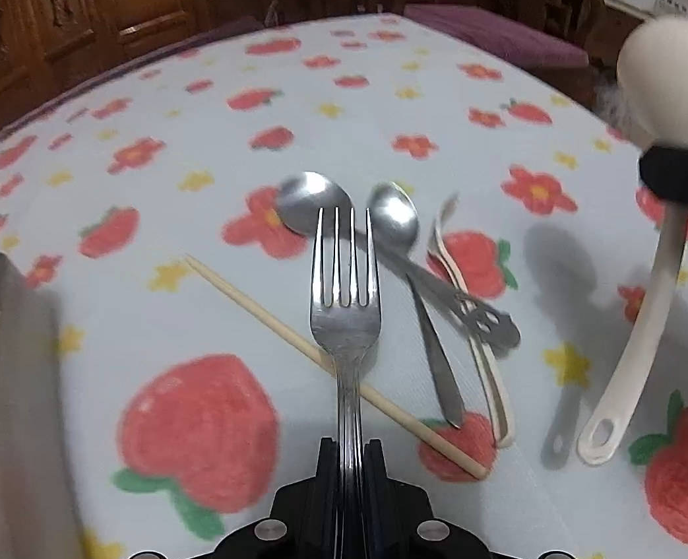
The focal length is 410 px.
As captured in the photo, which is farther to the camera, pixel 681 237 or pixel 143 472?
pixel 143 472

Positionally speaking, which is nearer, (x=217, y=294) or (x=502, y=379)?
(x=502, y=379)

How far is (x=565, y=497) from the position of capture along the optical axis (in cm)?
13.5

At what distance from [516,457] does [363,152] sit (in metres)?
0.23

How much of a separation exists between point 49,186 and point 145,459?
309mm

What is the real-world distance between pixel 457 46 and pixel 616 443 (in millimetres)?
548

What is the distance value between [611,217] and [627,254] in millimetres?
38

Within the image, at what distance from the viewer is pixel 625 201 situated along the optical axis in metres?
0.27

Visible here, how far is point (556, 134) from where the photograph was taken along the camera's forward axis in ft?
1.07

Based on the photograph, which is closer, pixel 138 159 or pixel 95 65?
pixel 138 159

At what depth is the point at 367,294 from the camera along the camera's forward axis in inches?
6.41

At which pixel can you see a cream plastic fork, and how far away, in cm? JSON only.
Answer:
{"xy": [462, 292], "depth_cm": 20.0}

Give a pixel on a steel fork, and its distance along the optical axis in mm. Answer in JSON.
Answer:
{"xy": [346, 311], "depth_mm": 157}

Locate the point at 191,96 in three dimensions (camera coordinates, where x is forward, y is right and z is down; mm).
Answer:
(395, -165, -209)

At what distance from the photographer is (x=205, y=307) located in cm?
20.5

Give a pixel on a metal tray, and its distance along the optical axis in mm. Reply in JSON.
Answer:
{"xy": [36, 430], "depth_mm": 135}

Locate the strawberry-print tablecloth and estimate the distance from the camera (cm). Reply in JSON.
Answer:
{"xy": [194, 166], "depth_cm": 29.4}

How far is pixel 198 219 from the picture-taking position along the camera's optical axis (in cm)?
25.2

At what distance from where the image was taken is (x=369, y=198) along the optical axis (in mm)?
257

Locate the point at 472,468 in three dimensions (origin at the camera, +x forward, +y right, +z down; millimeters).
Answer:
(145, 53, 75)

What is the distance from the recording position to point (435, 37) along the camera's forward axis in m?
0.52
